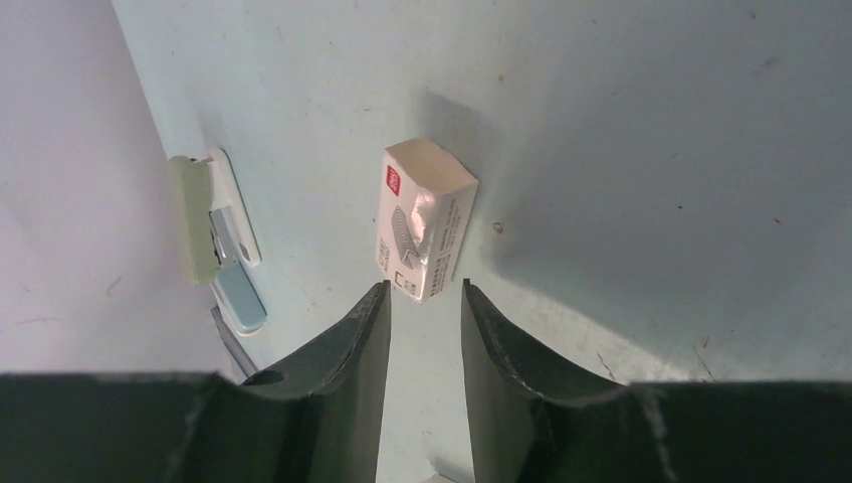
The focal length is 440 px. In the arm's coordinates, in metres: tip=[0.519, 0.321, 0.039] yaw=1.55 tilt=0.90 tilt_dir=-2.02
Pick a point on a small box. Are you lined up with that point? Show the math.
Small box: pixel (427, 195)
Going straight down, the gripper lands at: (470, 266)
Gap right in the picture ≈ -0.002 m
Gap up in the picture ≈ 0.035 m
Picture right, in the arm's axes = (cos(yaw), sin(yaw)) = (cos(1.55), sin(1.55)) = (0.021, 1.000)
Picture up, in the arm's axes = (-sin(yaw), cos(yaw)) = (-1.000, 0.021)
Move = gap right × picture right + gap up × picture up = -0.002 × (0.021, 1.000) + 0.035 × (-1.000, 0.021) = (-0.035, -0.001) m
Target = tip + move = (0.519, 0.321) + (-0.035, -0.001) = (0.484, 0.320) m
Length of the move = √((-0.035)² + (-0.001)²) = 0.035 m
Lined up (within 0.02 m)? 0.035 ≥ 0.02, so no
